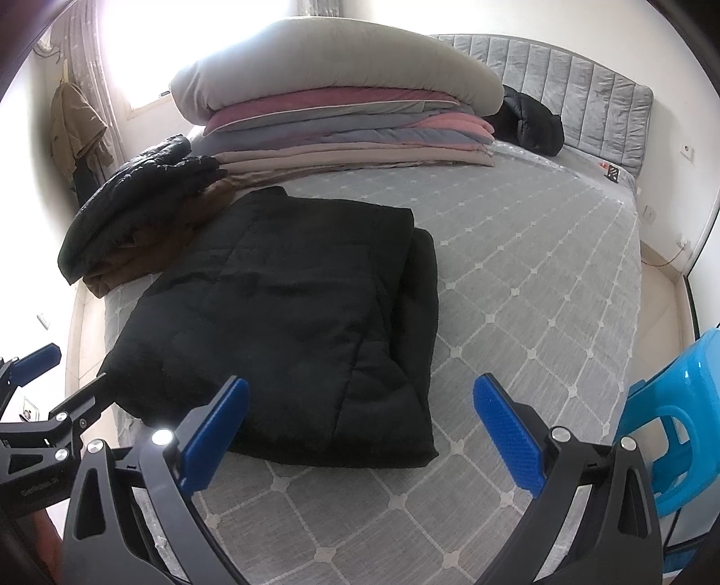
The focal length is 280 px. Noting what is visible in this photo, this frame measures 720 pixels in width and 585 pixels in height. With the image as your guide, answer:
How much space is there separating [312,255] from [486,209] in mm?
498

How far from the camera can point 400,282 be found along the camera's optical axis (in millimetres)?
303

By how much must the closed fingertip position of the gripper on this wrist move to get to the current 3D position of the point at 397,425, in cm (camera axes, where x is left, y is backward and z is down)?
(-2.1, -3.5, 4.6)

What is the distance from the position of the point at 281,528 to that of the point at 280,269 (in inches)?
10.31

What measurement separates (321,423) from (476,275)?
0.363 m

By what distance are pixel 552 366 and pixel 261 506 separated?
38.5cm

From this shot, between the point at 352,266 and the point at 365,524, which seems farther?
the point at 352,266

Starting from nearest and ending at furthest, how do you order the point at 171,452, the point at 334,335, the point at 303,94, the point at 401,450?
1. the point at 171,452
2. the point at 401,450
3. the point at 334,335
4. the point at 303,94

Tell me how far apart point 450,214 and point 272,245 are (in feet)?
1.343

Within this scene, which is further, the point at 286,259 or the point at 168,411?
the point at 286,259

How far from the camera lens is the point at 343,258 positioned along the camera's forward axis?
0.957 ft

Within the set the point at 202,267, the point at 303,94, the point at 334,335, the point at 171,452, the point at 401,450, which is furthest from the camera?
the point at 303,94

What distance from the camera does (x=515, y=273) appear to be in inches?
17.29

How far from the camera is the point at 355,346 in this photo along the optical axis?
20.8 cm

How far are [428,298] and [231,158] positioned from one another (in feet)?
2.325

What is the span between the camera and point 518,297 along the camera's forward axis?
39.9 cm

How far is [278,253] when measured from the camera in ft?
1.011

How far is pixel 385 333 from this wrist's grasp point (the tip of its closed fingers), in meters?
0.104

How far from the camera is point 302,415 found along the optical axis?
0.548 feet

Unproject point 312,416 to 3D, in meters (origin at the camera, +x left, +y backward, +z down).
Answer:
(0.033, -0.166, 0.078)

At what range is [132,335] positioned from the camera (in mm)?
209

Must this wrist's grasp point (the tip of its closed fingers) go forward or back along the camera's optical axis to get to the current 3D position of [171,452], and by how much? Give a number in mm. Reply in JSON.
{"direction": "back", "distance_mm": 70}

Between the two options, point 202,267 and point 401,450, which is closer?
point 401,450

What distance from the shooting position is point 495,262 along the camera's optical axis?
0.460 metres

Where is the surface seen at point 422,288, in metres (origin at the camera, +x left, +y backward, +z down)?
(-0.066, -0.303, -0.009)

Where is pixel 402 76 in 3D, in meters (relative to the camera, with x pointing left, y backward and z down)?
(-0.113, -0.603, -0.627)

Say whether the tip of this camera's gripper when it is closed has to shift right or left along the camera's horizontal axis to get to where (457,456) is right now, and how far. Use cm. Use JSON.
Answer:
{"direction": "right", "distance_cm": 9.5}
